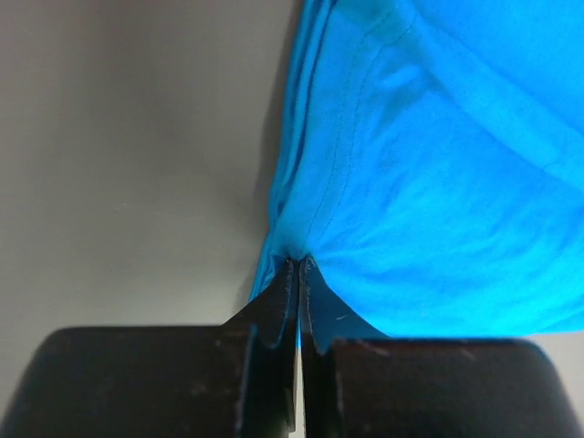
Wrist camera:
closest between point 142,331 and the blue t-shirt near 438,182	point 142,331
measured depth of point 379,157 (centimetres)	14
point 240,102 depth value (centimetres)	12
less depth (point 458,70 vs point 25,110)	point 25,110
